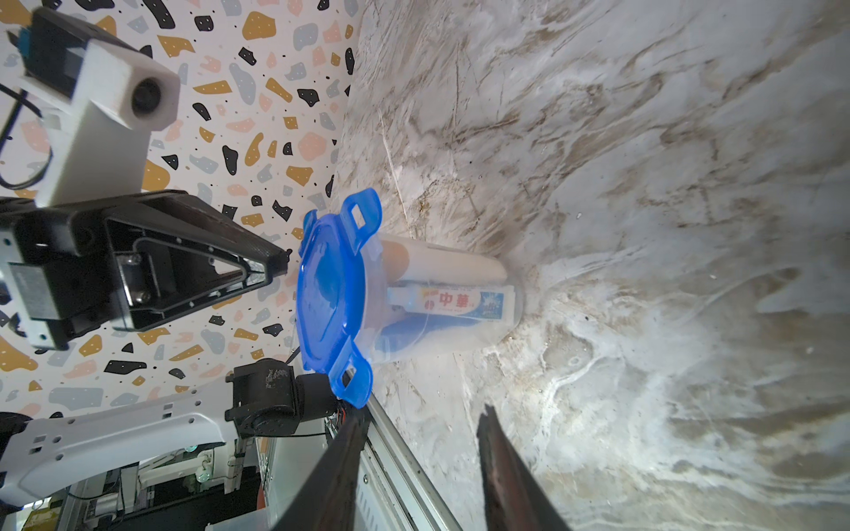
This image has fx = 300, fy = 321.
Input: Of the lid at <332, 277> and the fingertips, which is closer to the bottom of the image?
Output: The fingertips.
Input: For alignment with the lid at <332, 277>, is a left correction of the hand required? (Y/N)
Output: Y.
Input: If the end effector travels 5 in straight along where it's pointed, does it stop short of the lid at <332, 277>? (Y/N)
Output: N.
